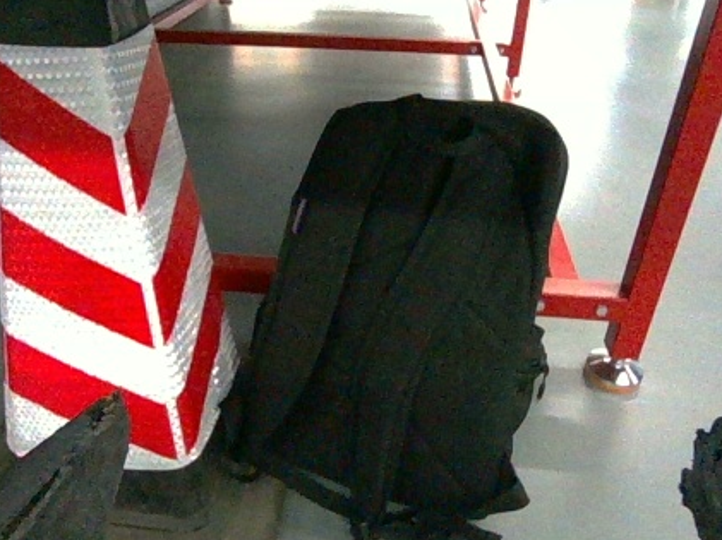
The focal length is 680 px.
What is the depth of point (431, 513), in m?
0.735
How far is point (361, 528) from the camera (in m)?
0.719
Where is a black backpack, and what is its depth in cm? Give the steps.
Pixel: (422, 297)
Edges: (262, 300), (540, 343)
Size in pixels = √((540 - 262)² + (343 - 300)²) = 281 px
Physical size ≈ 29.4 cm
Depth = focal length × physical size / size in pixels = 680 × 29.4 / 281 = 71.1 cm
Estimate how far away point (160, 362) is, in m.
0.642
